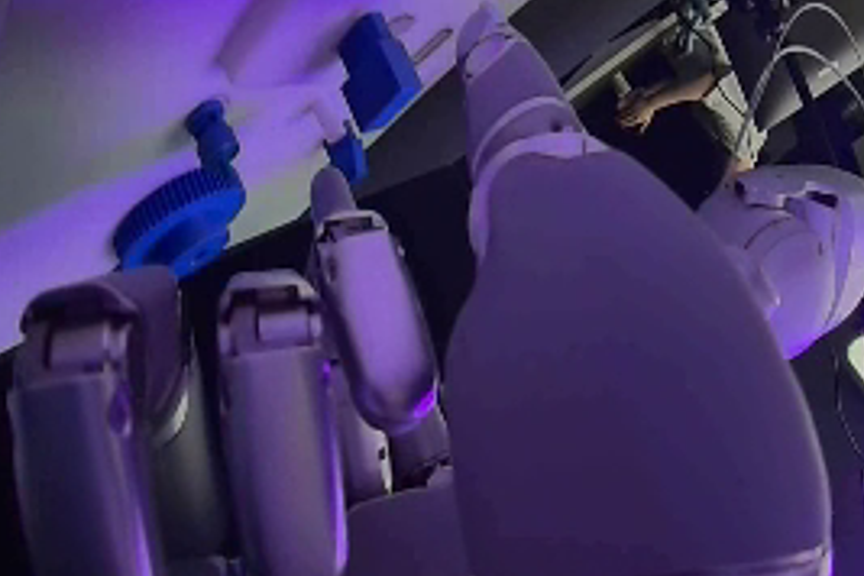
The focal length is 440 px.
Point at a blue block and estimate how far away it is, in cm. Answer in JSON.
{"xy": [383, 82], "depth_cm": 12.8}
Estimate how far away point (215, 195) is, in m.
0.16
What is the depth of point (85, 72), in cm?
7.5
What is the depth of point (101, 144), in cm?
9.8
